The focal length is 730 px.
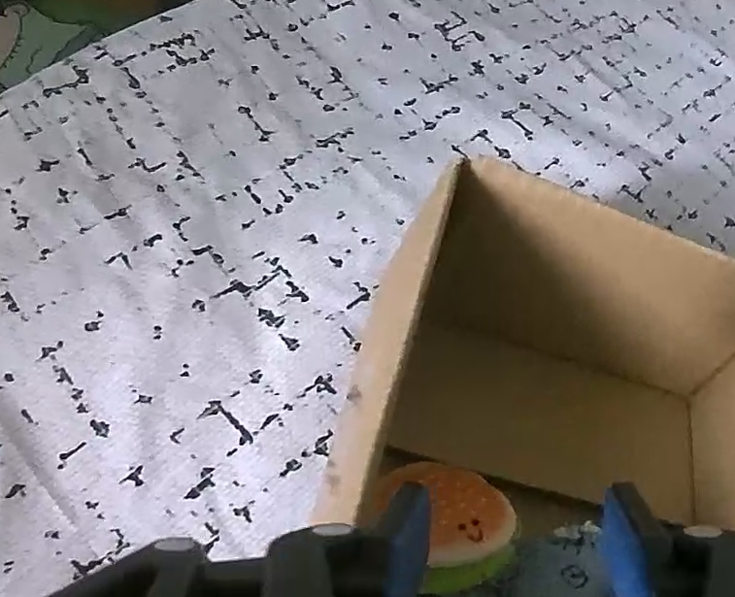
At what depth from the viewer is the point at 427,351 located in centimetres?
30.5

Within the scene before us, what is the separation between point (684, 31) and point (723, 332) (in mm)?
355

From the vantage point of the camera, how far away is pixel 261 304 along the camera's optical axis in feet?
1.012

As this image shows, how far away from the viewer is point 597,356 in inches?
12.09

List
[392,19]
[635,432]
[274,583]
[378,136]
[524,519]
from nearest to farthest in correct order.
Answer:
1. [274,583]
2. [524,519]
3. [635,432]
4. [378,136]
5. [392,19]

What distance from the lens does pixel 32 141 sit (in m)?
0.308

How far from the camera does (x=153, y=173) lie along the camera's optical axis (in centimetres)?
32.5

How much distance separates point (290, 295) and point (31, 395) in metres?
0.119

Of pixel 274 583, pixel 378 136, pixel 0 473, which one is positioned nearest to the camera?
pixel 274 583

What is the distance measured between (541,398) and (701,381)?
0.078 metres

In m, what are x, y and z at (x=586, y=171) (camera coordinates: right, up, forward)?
(0.122, 0.073, 0.392)

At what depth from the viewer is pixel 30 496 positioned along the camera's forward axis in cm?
24.1

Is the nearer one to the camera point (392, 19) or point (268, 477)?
point (268, 477)

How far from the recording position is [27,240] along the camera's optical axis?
0.289m

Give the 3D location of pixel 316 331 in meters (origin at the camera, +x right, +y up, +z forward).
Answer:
(-0.022, -0.014, 0.308)

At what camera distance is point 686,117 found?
46.1 cm

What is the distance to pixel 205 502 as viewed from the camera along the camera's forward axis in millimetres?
260

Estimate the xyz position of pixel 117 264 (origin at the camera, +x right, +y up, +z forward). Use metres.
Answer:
(-0.108, 0.015, 0.298)

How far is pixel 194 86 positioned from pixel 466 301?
0.178m

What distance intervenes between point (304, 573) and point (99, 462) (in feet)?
0.635

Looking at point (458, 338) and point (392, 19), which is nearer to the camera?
point (458, 338)

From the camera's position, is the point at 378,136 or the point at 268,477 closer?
the point at 268,477

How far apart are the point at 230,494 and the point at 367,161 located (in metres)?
0.181
